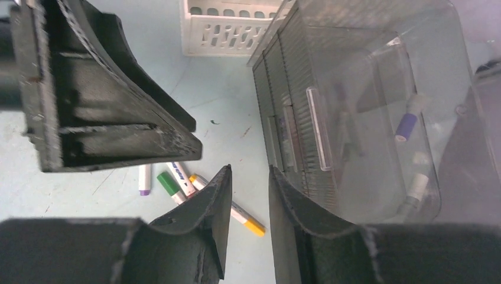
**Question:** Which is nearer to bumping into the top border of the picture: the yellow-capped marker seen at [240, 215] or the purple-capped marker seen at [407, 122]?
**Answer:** the purple-capped marker

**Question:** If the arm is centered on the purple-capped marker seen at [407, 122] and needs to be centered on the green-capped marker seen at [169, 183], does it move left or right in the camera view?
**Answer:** left

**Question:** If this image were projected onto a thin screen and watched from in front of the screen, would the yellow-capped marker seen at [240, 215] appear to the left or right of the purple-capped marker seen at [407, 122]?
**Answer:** left

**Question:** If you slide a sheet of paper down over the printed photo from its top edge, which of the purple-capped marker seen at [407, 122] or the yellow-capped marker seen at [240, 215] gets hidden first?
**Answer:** the purple-capped marker

